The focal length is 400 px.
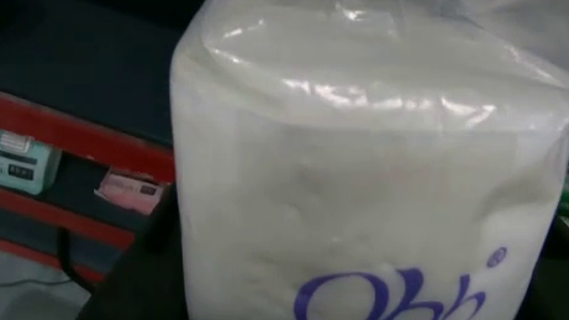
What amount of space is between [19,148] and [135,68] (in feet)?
1.502

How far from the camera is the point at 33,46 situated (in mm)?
430

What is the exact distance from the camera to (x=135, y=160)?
0.401 m

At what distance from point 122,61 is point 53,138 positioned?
0.102m

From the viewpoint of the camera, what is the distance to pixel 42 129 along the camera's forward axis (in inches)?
16.12

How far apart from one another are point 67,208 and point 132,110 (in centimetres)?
45.4

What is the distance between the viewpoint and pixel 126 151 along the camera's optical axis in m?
0.399

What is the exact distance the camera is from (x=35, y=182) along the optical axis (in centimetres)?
75.9

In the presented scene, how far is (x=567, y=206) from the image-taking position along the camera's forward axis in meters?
0.372

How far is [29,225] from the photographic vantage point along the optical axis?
113.5cm

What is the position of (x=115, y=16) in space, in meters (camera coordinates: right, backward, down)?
(-0.188, -0.460, -0.159)

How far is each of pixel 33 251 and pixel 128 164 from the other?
0.910 meters

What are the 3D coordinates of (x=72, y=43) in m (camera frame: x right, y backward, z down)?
(-0.222, -0.436, -0.122)

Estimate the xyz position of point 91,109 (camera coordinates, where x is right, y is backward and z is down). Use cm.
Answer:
(-18.6, -40.6, -4.9)

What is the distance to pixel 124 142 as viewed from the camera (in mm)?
396

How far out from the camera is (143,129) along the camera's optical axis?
400 millimetres

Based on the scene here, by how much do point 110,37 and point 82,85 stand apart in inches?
2.60
